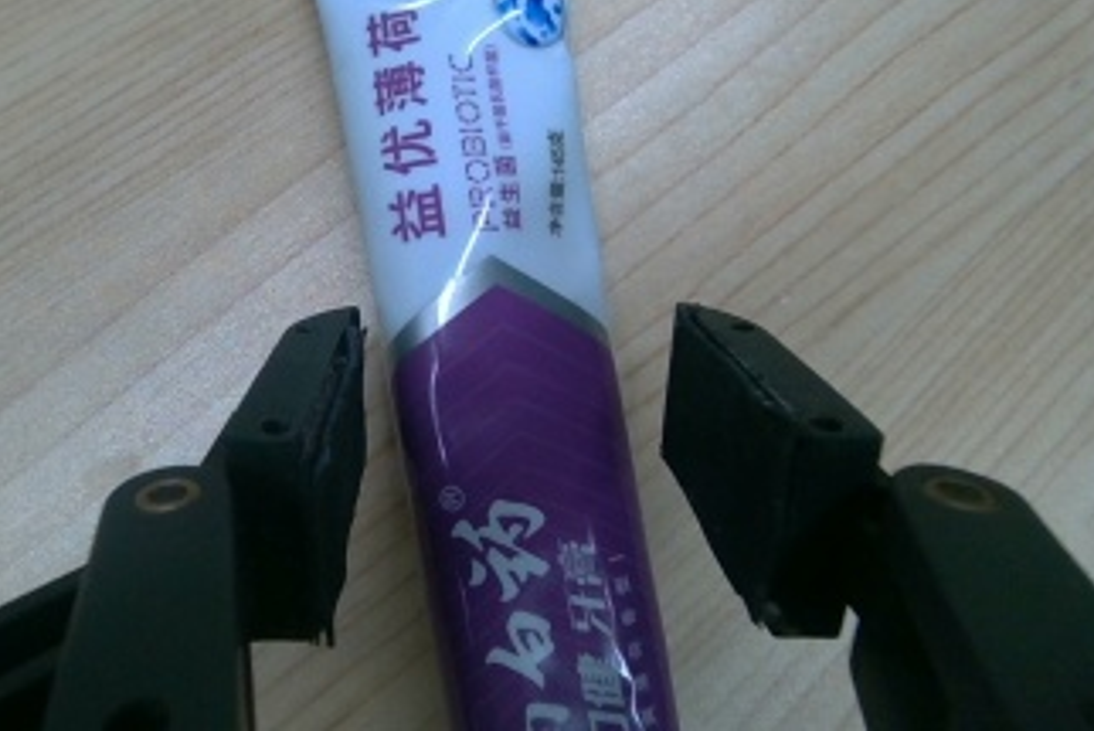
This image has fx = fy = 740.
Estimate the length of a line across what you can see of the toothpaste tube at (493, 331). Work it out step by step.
Physical span ≈ 2.7 cm
Edge pixels: (393, 346), (605, 316)
Span in the image = √((605 - 393)² + (346 - 316)²) = 214 px
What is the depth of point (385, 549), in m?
0.12
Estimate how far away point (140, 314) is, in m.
0.12
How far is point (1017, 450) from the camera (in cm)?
12.9
